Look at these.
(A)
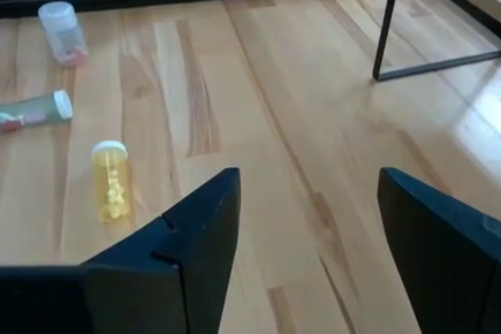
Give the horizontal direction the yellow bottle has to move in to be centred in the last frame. right
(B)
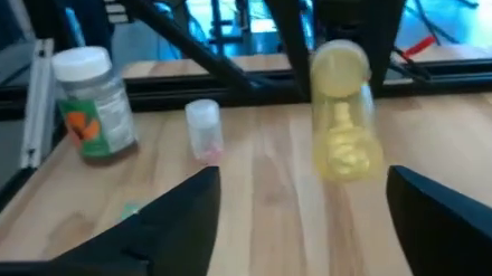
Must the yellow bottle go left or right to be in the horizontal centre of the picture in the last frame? left
